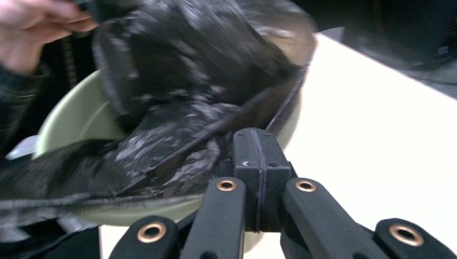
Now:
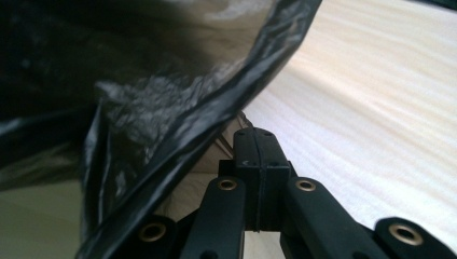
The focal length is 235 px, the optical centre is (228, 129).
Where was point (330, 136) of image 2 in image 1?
[384, 197]
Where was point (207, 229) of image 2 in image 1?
on the gripper
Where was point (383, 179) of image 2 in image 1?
hidden
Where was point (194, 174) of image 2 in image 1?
hidden
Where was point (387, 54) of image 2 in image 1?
[436, 145]
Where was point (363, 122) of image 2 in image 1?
[410, 192]
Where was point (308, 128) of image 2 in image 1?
[369, 188]
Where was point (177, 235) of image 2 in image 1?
on the gripper
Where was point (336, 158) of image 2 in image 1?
[387, 213]
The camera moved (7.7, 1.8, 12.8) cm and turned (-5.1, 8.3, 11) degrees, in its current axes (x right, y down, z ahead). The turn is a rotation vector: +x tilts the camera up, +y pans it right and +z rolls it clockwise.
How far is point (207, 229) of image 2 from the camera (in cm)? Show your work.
Match in image 1: it moves with the camera, so can't triangulate
Estimated depth ≈ 5.8 cm
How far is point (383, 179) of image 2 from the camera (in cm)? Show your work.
Match in image 1: hidden, so can't triangulate
Estimated depth ≈ 17.6 cm
